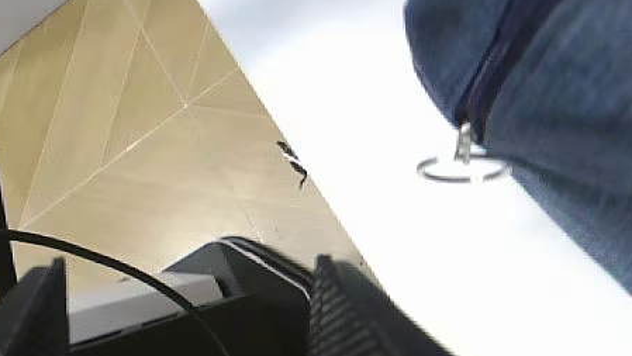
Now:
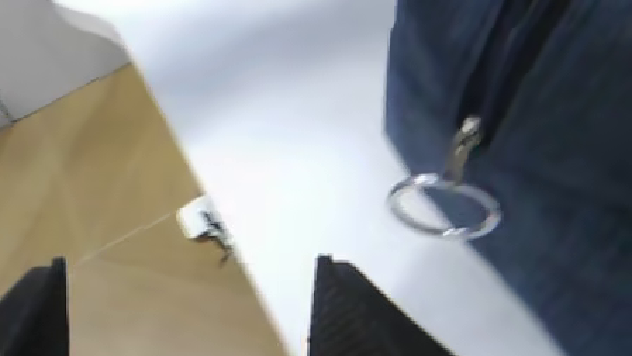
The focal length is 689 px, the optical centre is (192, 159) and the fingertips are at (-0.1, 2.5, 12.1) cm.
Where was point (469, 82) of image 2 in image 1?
[460, 101]
